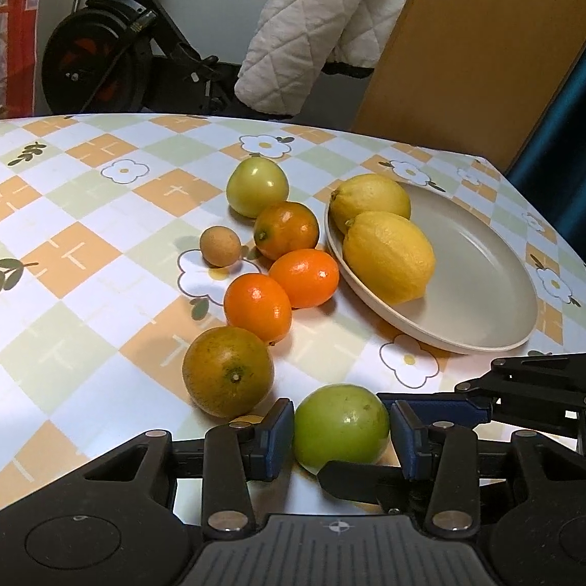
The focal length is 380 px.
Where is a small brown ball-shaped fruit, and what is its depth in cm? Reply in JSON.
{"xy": [220, 247], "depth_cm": 22.8}
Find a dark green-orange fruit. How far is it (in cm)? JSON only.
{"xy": [228, 372], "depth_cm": 15.4}
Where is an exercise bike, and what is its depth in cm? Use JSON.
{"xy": [94, 66], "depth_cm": 76.5}
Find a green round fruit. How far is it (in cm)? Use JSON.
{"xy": [341, 428], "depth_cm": 15.1}
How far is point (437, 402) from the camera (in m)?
0.169
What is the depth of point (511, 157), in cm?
63.0
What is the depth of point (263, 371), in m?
0.165
